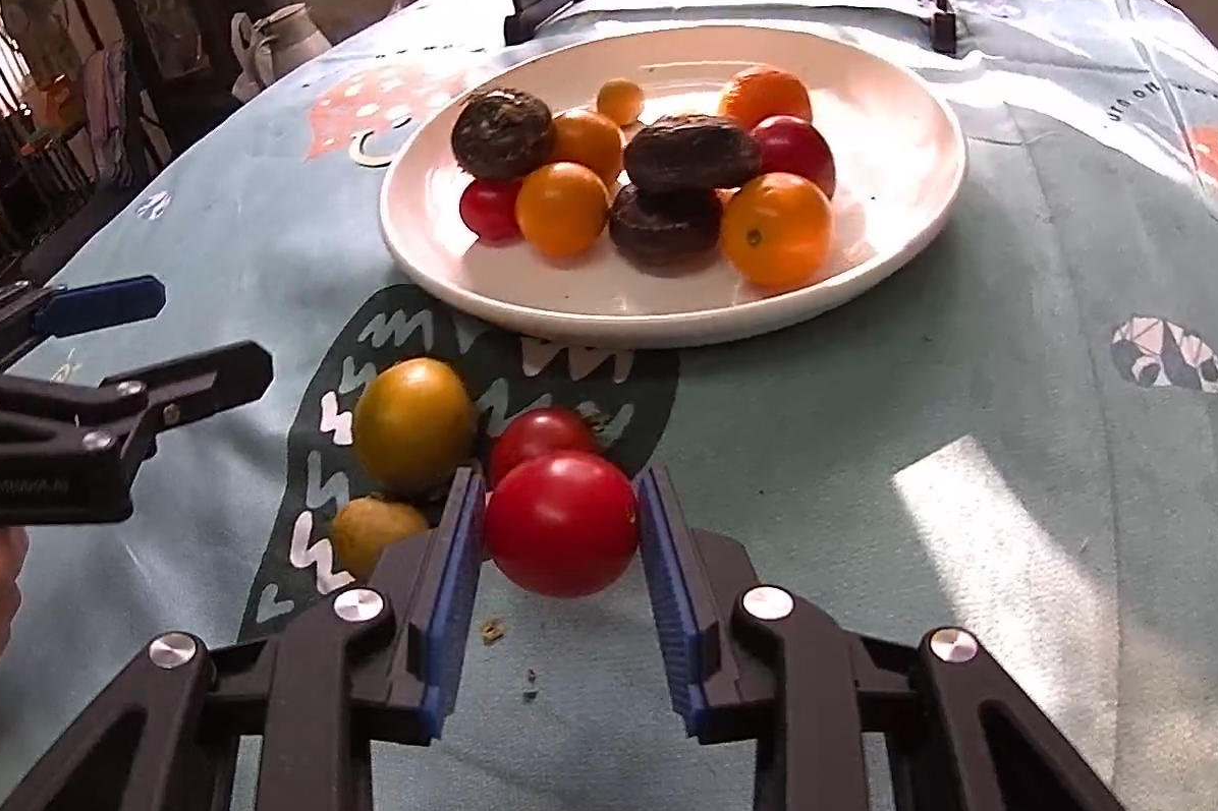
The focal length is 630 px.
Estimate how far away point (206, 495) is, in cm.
20.7
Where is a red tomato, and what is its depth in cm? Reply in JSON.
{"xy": [562, 520], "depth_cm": 11.0}
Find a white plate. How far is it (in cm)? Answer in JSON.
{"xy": [896, 139], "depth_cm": 24.7}
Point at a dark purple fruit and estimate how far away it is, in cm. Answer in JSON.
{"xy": [500, 130], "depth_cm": 23.3}
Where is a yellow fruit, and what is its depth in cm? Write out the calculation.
Pixel: (416, 415)
Edge pixels: (371, 477), (457, 374)
Size in pixels = sqrt((457 - 371)^2 + (477 - 374)^2) = 134 px
Physical size ≈ 4.0 cm
Distance from the camera = focal length * physical size / size in pixels = 630 * 4.0 / 134 = 18.8 cm
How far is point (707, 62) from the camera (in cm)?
33.1
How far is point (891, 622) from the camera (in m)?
0.122
